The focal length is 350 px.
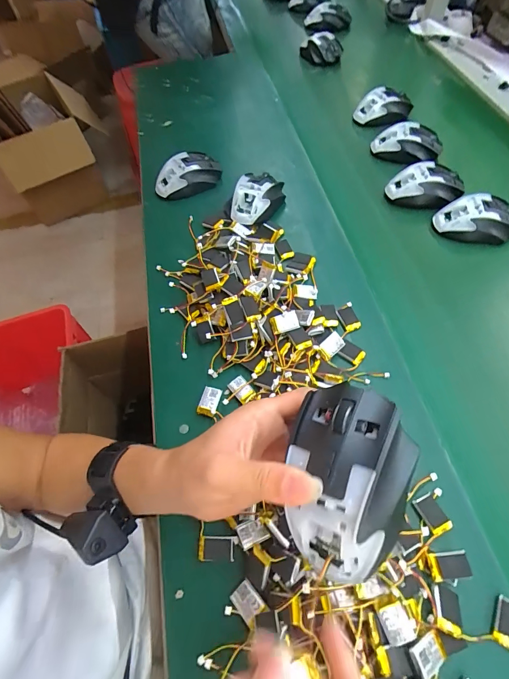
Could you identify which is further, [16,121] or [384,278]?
[16,121]

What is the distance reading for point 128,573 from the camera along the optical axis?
40.0cm

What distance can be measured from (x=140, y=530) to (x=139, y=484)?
221mm

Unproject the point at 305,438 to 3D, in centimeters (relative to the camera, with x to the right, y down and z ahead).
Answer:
(3.2, 6.1, 21.5)

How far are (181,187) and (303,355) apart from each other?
1.236ft

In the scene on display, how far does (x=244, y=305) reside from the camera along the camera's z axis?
43.4 centimetres

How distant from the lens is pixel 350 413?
206 mm

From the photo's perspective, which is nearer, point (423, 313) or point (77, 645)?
point (77, 645)

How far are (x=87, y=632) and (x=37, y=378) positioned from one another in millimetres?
1105

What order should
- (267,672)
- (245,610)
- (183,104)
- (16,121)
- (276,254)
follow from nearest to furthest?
(267,672) < (245,610) < (276,254) < (183,104) < (16,121)

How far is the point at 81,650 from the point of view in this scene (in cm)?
29.9

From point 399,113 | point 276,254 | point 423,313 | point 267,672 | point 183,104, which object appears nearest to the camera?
point 267,672

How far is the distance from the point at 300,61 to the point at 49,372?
1.212 meters

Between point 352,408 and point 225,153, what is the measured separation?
2.101 feet

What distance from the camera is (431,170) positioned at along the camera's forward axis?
1.773 ft

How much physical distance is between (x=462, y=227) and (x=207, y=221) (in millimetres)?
380

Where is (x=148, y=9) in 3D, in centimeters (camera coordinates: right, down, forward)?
(-35.3, -110.1, 115.9)

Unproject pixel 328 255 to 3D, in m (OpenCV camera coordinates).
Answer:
(0.108, -0.122, 0.508)

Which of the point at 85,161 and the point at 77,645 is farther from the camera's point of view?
the point at 85,161

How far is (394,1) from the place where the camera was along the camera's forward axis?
3.011 feet

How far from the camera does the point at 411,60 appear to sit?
95.3 centimetres

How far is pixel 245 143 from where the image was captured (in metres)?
0.661

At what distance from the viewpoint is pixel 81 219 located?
5.888 feet
